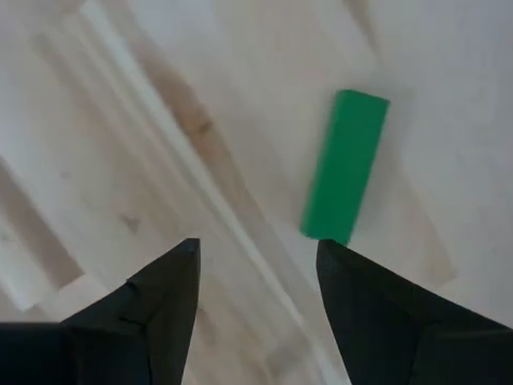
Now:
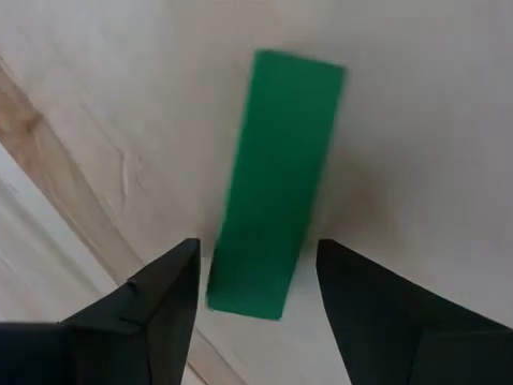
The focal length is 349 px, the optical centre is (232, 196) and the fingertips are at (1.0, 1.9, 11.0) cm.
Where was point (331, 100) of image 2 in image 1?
[378, 126]
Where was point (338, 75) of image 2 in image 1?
[384, 107]
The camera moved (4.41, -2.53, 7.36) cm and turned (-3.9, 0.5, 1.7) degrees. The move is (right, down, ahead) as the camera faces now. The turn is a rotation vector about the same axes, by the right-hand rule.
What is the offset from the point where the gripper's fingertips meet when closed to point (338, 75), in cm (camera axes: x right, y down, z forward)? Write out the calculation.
Match in image 1: (384, 107)
Lens distortion: too large to triangulate
Estimated depth ≈ 9.2 cm
Right of the camera = (x - centre x) · depth / focal length = (338 - 232) · 9.2 / 349 = 2.8 cm
Down from the camera = (y - centre y) · depth / focal length = (75 - 196) · 9.2 / 349 = -3.2 cm
From the fingertips = (right, down, depth) - fingertips = (2.8, -3.2, 9.2) - (1.0, 1.9, 11.0) = (1.8, -5.1, -1.8) cm
Would closing now pinch that exact spot? no
